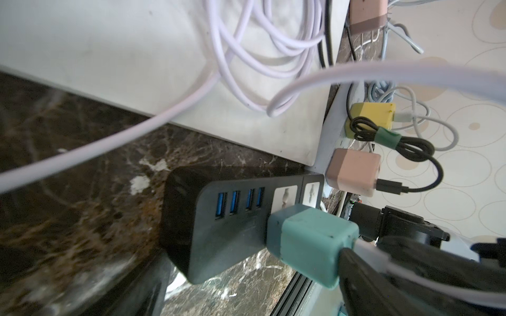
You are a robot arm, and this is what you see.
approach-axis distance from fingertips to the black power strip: 0.8 centimetres
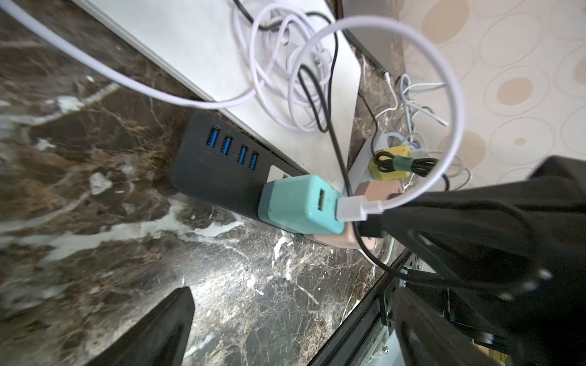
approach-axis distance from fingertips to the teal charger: 4.2 centimetres
